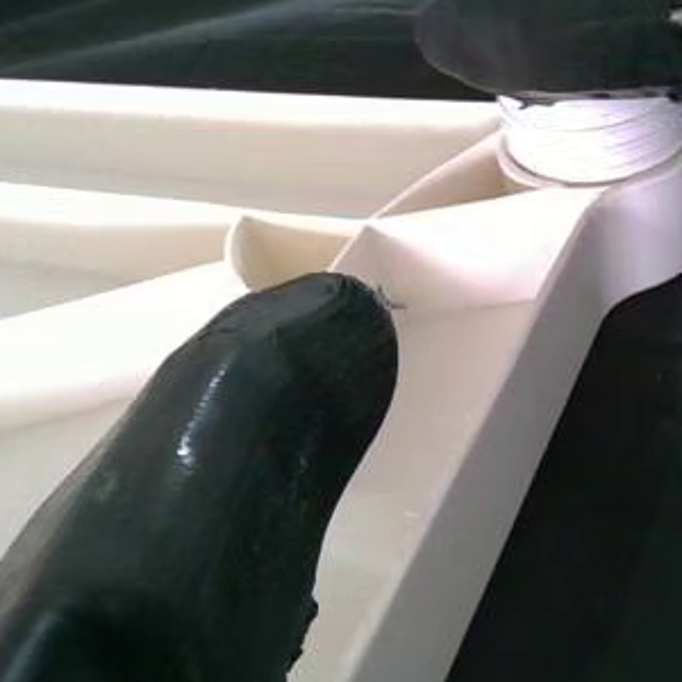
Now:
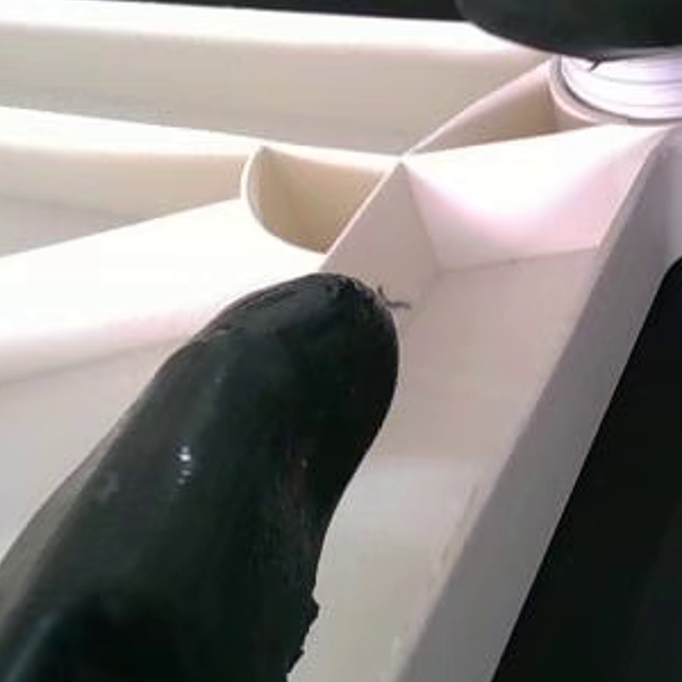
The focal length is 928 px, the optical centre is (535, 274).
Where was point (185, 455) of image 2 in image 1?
on the gripper
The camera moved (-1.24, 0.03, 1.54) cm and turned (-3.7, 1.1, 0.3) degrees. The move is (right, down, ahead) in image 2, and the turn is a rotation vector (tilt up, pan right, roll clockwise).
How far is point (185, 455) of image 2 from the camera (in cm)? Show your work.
In image 1: it moves with the camera, so can't triangulate
Depth ≈ 6.4 cm
